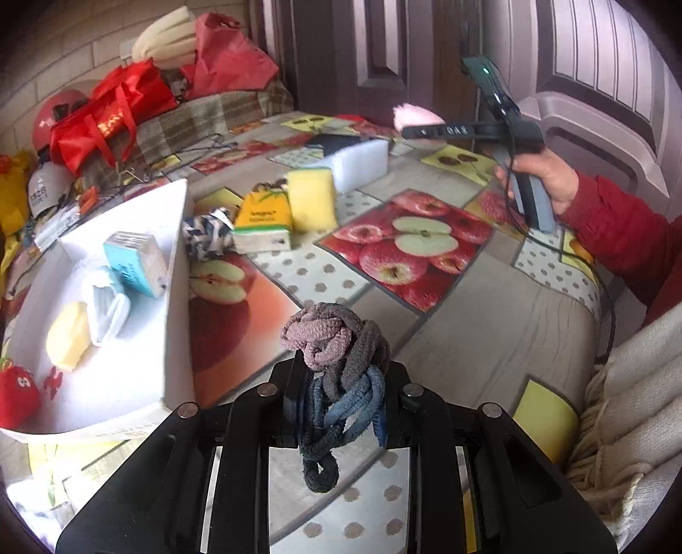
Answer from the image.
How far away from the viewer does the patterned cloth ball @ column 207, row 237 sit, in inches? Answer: 8.3 in.
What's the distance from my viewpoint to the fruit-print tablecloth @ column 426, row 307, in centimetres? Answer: 18.4 cm.
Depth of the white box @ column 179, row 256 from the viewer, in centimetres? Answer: 18.4 cm.
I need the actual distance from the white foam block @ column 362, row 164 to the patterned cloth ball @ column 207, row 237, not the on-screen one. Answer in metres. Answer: 0.197 m.
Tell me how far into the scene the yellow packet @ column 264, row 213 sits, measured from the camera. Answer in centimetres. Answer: 22.9 cm.
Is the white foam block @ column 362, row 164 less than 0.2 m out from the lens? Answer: No.
